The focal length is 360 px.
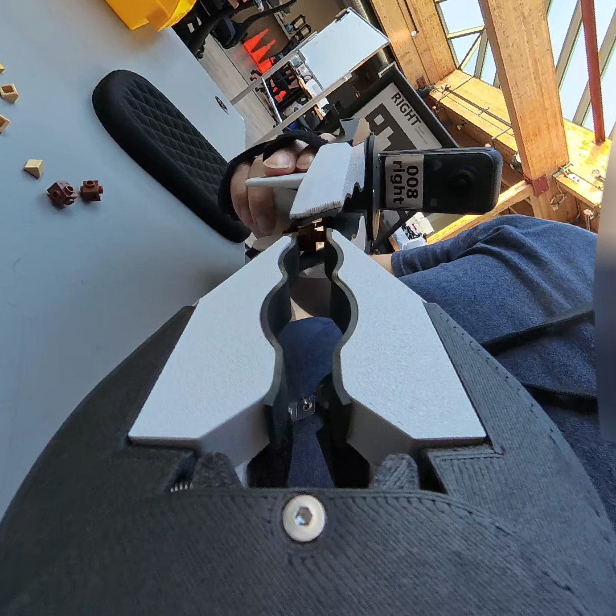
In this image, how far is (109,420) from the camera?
71mm

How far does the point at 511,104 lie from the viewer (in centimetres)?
437.3

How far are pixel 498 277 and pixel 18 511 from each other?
0.330 metres

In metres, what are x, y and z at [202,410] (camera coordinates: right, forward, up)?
(-0.020, 0.072, -0.019)

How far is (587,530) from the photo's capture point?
0.181 feet

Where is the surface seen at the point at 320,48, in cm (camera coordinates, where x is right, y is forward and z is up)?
(12.1, 293.0, 232.1)

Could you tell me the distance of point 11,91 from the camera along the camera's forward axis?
7.83 inches

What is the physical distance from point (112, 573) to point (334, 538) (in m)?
0.029

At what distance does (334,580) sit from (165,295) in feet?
0.715

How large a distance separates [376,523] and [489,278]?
0.299 m

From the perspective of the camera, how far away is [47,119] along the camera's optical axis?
0.219 m

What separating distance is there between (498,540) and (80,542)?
0.056 metres

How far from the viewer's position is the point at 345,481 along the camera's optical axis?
213 mm

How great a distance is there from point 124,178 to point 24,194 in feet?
0.288

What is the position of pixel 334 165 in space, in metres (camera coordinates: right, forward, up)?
(0.013, 0.158, 0.067)

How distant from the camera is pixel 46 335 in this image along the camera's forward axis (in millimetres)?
160

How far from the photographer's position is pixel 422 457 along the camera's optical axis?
65mm

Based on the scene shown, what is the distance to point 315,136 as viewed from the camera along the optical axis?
0.650 ft
